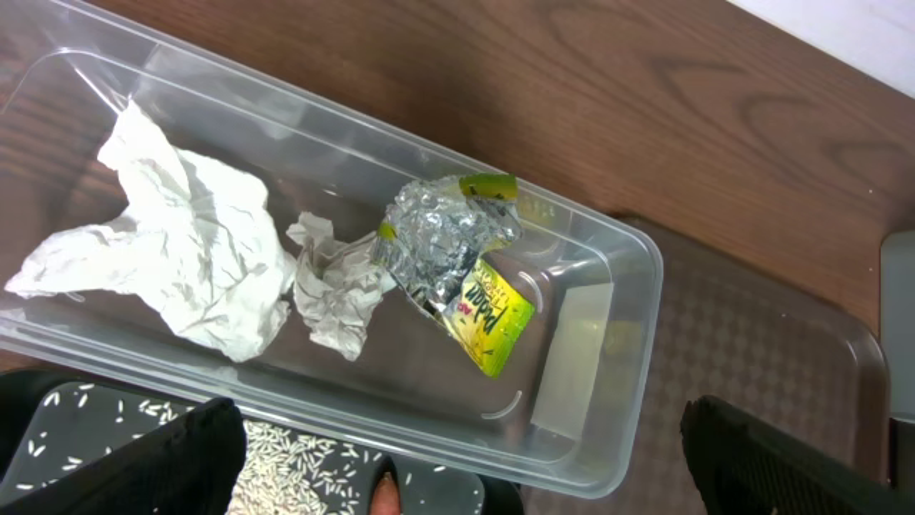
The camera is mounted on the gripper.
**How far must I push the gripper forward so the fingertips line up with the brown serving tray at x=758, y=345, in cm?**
23.1 cm along the approach axis.

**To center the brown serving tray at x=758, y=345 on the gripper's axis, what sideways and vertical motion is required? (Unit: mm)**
The gripper should go 239 mm right and 153 mm down.

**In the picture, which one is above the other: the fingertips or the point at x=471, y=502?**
The fingertips appear above the point at x=471, y=502 in the picture.

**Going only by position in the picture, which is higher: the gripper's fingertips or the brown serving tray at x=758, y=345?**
In the picture, the brown serving tray at x=758, y=345 appears higher than the gripper's fingertips.

